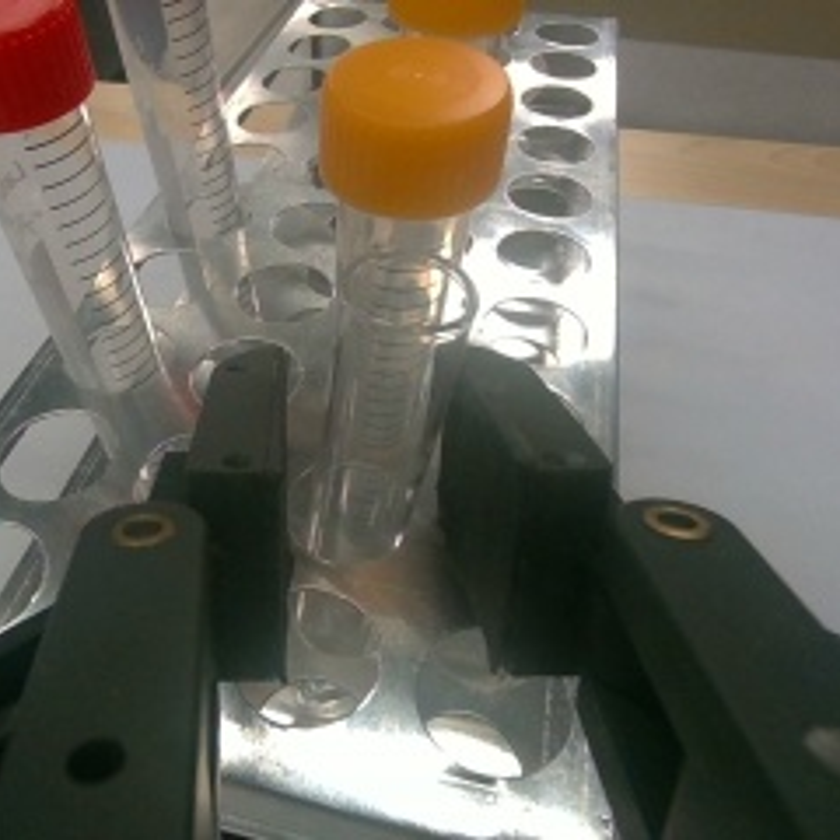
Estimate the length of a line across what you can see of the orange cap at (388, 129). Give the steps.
Real size ≈ 1.8 cm
Opposite edges: (323, 129), (509, 129)
Apparent size = 509 - 323 = 186 px
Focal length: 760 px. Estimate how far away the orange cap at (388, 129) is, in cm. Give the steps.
Distance from the camera = focal length · real size / apparent size = 760 · 1.8 / 186 = 7.4 cm
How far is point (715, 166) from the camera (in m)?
0.356
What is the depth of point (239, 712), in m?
0.082
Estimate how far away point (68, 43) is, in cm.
8.8
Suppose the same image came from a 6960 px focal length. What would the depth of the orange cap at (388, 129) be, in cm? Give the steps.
Distance from the camera = focal length · real size / apparent size = 6960 · 1.8 / 186 = 67.4 cm
